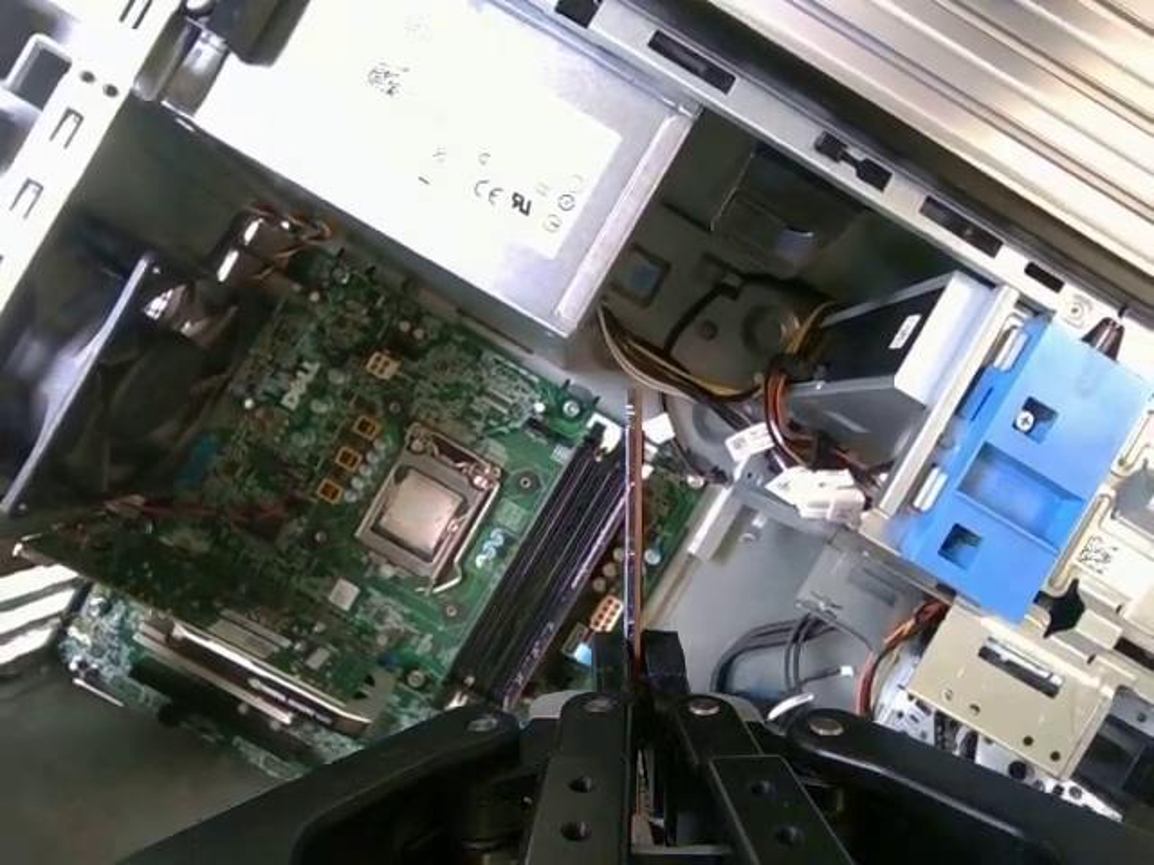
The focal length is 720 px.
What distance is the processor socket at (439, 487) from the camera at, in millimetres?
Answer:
351
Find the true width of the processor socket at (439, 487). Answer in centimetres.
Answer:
5
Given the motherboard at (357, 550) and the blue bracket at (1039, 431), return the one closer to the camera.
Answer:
blue bracket
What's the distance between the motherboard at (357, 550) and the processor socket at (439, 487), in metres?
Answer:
0.05
